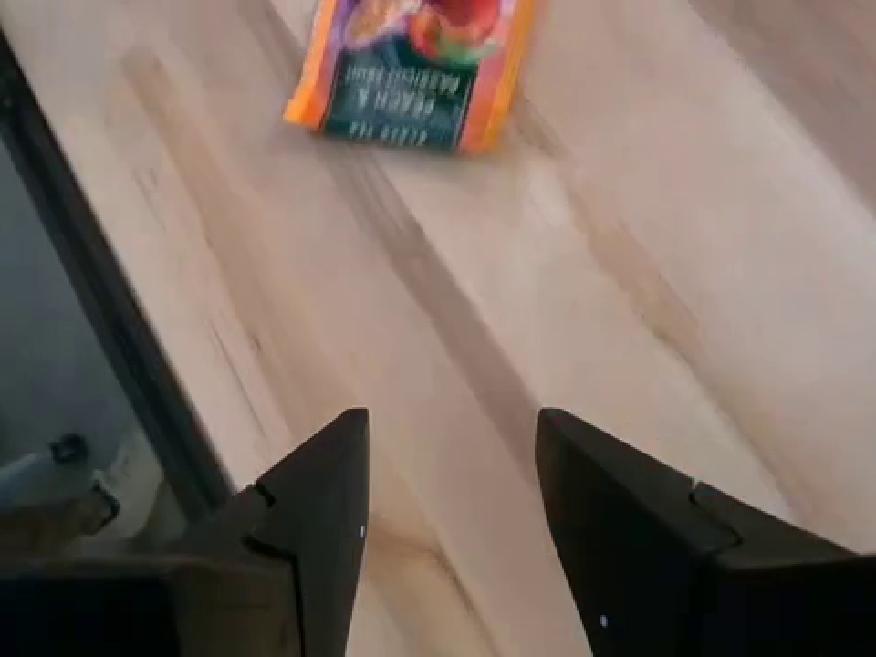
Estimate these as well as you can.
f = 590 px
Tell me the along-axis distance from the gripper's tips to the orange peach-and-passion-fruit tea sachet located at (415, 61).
8.6 centimetres
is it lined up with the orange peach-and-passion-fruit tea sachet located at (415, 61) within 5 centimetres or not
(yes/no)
no
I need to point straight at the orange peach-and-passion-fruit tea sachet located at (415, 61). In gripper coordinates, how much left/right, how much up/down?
0.9 centimetres to the left and 6.8 centimetres up
